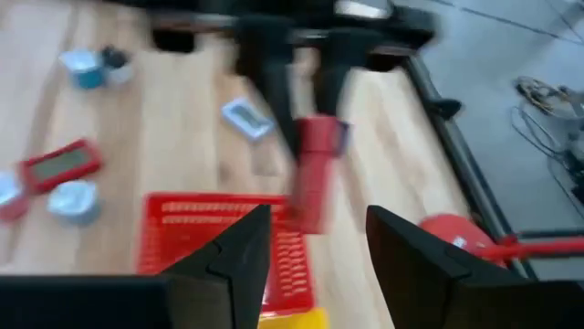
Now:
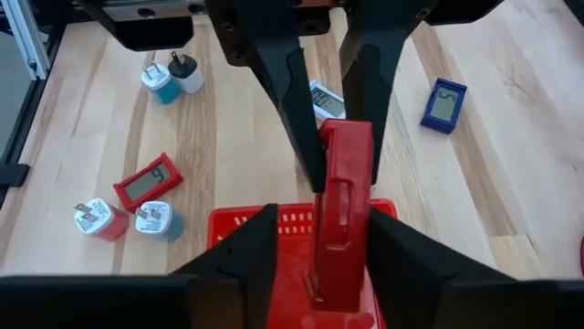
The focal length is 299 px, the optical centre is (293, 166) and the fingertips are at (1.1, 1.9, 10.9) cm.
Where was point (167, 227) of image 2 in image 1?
[89, 208]
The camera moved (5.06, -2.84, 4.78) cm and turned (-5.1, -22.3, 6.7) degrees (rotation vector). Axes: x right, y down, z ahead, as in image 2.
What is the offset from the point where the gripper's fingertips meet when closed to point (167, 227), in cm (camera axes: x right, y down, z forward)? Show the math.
Same point in image 1: (89, 208)
Lens distortion: small
With the camera's turn undone = (89, 208) rotated by (5.1, 22.3, -6.7) degrees = (234, 190)
Shift in x = 234 - 167 = 67 px
Pixels from centre = 234 - 293 = -59 px
Depth = (focal length * move right - pixels from centre * move ahead) / shift = (299 * 5.06 - (-59) * 4.78) / 67 = (1512.94 - (-282.02)) / 67 = 1794.96 / 67 = 26.8 cm
Right of the camera = (x - centre x) * depth / focal length = (167 - 293) * 26.8 / 299 = -11.3 cm
Down from the camera = (y - centre y) * depth / focal length = (227 - 166) * 26.8 / 299 = 5.5 cm
Offset = (right, down, depth) - fingertips = (-11.3, 5.5, 26.8) - (1.1, 1.9, 10.9) = (-12.4, 3.6, 15.9) cm
Between the fingers? no
